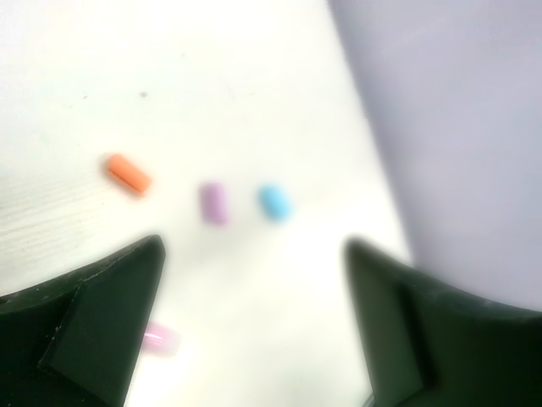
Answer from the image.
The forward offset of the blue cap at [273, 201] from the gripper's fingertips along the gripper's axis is 181 millimetres.
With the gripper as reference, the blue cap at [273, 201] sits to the right.
